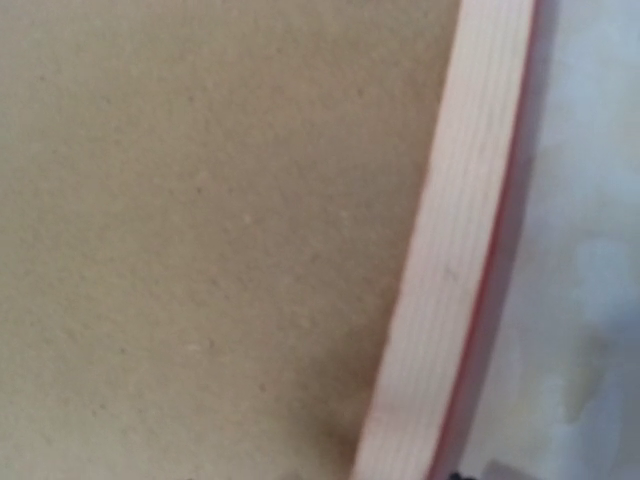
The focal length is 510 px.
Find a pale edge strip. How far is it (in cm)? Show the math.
Pixel: (483, 85)
Endpoints: (414, 233), (487, 250)
Apparent size = √((487 - 414)² + (250 - 233)²) = 75 px
Actual size ≈ 1.8 cm
Depth = focal length × actual size / apparent size = 510 × 1.8 / 75 = 12.2 cm
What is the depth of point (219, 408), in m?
0.140
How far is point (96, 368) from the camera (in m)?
0.159
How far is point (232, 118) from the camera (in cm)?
14.8
